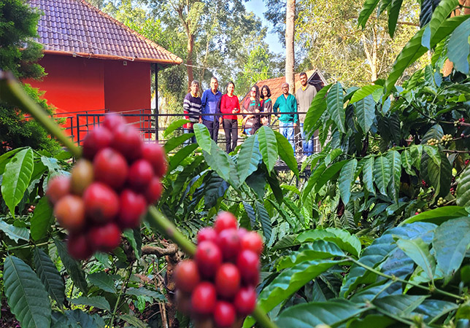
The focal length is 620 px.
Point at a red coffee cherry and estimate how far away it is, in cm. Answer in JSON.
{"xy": [110, 168], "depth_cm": 23.5}
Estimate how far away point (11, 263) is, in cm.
31.0
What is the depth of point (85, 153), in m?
0.236
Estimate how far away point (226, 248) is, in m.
0.238
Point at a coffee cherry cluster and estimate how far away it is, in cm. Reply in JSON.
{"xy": [106, 187], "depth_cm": 23.5}
